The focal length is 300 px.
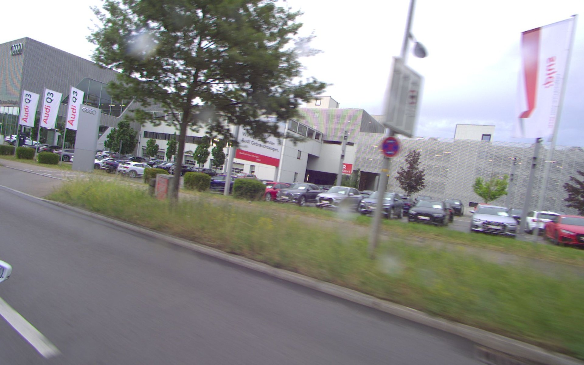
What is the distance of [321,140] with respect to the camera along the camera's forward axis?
6553 centimetres

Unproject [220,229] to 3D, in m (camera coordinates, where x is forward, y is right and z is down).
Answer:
(7.13, -1.72, 0.88)

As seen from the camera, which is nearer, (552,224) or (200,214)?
(200,214)

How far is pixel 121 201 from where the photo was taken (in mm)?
9717

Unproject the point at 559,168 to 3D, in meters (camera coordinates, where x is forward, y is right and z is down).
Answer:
(45.15, 40.00, -3.16)

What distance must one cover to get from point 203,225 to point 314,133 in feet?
187

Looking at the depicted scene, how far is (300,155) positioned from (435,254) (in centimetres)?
5374

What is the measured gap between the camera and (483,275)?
4736 millimetres

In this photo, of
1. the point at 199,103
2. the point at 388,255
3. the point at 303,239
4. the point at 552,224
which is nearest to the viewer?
the point at 388,255

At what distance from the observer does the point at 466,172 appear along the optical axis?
51.4 m

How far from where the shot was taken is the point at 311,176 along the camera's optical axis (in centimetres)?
7938

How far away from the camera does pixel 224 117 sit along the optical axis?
8.50 m

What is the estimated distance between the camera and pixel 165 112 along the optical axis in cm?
1008

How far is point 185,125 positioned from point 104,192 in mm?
4258

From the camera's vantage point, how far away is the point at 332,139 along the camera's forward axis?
6451 centimetres

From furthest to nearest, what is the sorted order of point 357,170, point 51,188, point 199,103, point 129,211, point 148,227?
point 357,170, point 51,188, point 199,103, point 129,211, point 148,227

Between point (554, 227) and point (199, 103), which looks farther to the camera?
point (554, 227)

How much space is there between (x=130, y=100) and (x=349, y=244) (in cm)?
738

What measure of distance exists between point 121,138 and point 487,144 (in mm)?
54089

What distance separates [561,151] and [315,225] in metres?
54.5

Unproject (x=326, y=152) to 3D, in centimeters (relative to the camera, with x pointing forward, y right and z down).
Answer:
(6531, 731, -789)

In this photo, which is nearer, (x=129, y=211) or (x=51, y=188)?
(x=129, y=211)

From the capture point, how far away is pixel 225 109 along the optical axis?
27.8 ft
